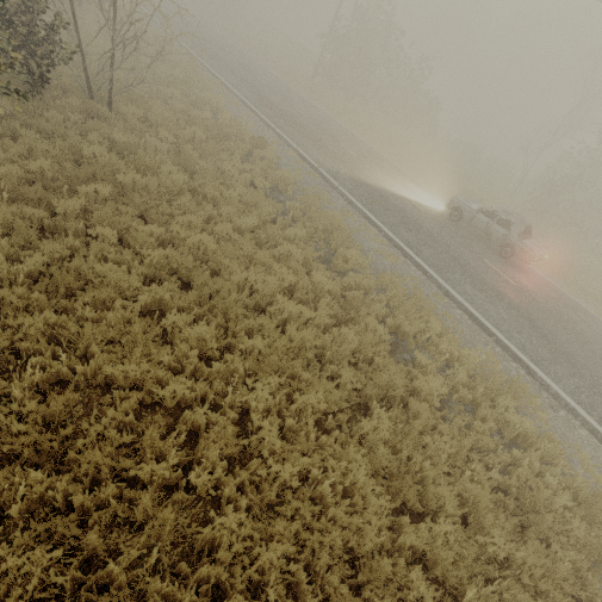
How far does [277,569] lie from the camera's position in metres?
3.84

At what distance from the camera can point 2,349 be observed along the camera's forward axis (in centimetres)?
517

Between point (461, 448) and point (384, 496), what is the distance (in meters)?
1.63

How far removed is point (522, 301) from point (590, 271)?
918 centimetres

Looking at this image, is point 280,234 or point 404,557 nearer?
point 404,557

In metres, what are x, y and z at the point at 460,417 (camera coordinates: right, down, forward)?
(3.06, 2.24, 7.02)

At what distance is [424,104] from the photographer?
104 ft

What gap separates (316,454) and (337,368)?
6.69 ft

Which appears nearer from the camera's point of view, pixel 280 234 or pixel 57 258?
pixel 57 258

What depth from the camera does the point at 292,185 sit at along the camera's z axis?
12.5 m

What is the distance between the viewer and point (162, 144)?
1123cm

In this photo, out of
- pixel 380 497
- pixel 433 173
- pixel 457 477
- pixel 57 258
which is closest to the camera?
pixel 380 497

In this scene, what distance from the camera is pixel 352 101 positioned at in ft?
112

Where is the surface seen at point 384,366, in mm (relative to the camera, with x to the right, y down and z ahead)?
(1631, 1291, 7283)

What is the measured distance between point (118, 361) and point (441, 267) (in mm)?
9816

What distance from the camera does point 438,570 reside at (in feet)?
14.6

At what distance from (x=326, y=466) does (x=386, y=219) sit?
10.2 m

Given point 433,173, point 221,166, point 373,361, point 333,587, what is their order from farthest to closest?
point 433,173, point 221,166, point 373,361, point 333,587

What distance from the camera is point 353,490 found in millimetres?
4926

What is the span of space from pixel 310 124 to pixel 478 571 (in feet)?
67.6

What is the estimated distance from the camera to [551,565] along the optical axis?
4747 millimetres

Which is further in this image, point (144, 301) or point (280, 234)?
point (280, 234)
